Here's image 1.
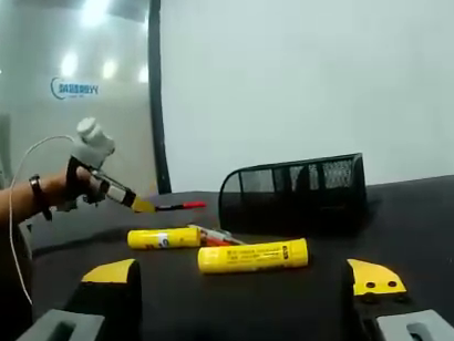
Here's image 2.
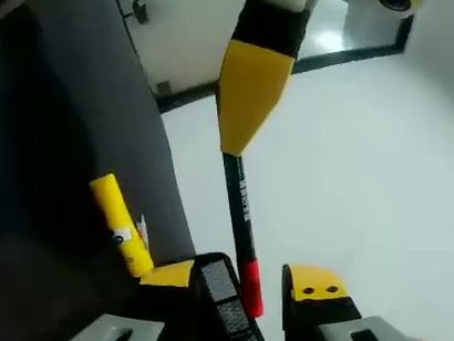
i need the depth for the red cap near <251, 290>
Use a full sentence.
The red cap near <251, 290> appears at a camera distance of 11.9 centimetres.
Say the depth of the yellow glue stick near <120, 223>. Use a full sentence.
In camera coordinates, the yellow glue stick near <120, 223> has a depth of 21.0 centimetres.
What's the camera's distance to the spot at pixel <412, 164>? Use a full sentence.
Measured from the camera, the spot at pixel <412, 164> is 70.3 centimetres away.
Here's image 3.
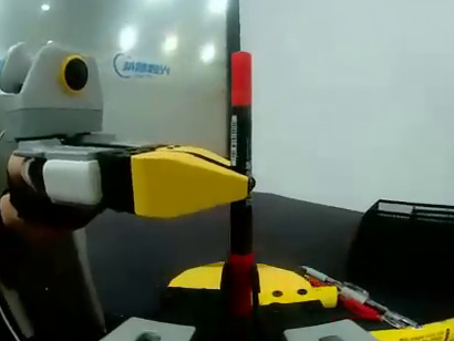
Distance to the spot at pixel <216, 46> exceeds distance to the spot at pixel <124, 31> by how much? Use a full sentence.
Relative to the spot at pixel <124, 31>, the spot at pixel <216, 46> is further back by 24.2 centimetres.
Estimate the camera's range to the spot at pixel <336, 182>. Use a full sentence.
The camera is separated from the spot at pixel <336, 182> by 68.9 centimetres.
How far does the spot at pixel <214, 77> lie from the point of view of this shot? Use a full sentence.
The distance from the camera to the spot at pixel <214, 77> is 100.6 centimetres.
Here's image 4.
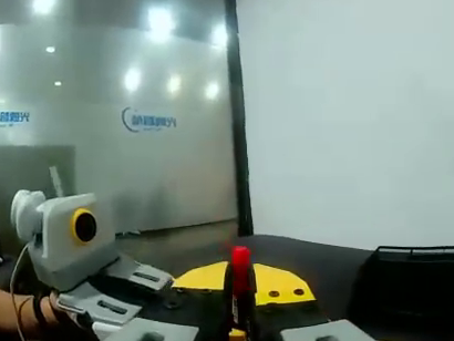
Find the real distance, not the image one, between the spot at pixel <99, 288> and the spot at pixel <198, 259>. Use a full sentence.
Between the spot at pixel <99, 288> and the spot at pixel <198, 259>, the distance is 63.4 centimetres.
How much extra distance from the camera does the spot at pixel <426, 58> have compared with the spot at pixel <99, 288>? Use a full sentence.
The spot at pixel <426, 58> sits deeper in the scene than the spot at pixel <99, 288>, by 26.8 centimetres.
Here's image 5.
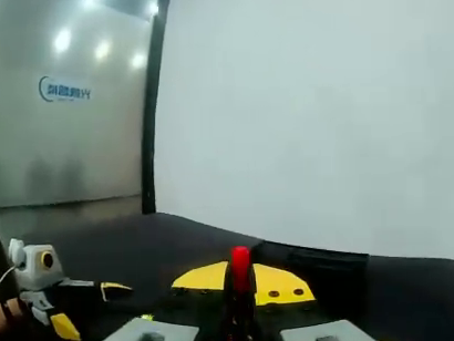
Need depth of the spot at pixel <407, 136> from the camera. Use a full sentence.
The spot at pixel <407, 136> lies at roughly 46.8 centimetres from the camera.
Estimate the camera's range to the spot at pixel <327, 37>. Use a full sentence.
The spot at pixel <327, 37> sits 57.5 centimetres from the camera.
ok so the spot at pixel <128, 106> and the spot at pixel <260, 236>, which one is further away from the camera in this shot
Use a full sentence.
As for the spot at pixel <128, 106> and the spot at pixel <260, 236>, the farther away is the spot at pixel <128, 106>.
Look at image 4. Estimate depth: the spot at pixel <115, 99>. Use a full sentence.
The depth of the spot at pixel <115, 99> is 84.1 centimetres.
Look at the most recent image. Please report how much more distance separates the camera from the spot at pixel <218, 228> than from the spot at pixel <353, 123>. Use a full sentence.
Relative to the spot at pixel <353, 123>, the spot at pixel <218, 228> is further back by 29.6 centimetres.
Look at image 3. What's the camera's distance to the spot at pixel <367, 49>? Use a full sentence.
Relative to the camera, the spot at pixel <367, 49> sits at a depth of 53.7 centimetres.
